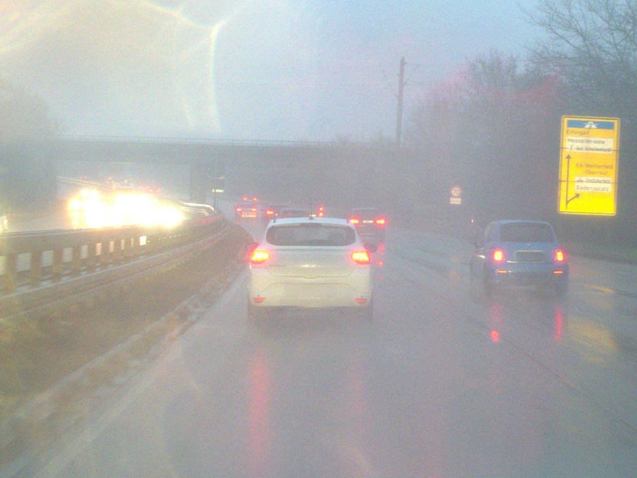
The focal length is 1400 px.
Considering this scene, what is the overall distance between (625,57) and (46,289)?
47053 mm

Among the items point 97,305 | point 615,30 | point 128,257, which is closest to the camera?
point 97,305

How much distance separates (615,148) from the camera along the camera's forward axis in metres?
60.0

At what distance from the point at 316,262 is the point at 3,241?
1141 inches

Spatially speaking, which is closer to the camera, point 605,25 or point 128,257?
point 128,257

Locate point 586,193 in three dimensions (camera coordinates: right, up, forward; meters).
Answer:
(11.54, 1.95, 60.03)

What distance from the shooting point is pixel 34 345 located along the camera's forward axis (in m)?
15.0

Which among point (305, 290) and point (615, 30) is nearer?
point (305, 290)

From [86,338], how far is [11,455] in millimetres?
7112

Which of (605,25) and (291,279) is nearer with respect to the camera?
(291,279)

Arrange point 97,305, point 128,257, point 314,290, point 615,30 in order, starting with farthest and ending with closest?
point 615,30
point 128,257
point 97,305
point 314,290

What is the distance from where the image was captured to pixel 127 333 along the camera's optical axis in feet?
54.9

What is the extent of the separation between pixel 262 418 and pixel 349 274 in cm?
212

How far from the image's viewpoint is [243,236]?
17.9m

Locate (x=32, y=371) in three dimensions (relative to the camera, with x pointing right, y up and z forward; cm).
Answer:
(-253, -116, 1242)

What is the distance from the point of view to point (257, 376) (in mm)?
17722

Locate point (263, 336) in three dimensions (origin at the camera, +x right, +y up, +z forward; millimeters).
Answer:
(-699, -1226, 17751)

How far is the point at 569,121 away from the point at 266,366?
4415 cm

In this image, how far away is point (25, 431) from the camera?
963cm

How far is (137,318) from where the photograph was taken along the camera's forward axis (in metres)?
18.5

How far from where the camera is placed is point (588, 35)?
59655 millimetres

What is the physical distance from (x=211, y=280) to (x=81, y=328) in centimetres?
177

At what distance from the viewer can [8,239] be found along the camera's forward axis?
148 feet
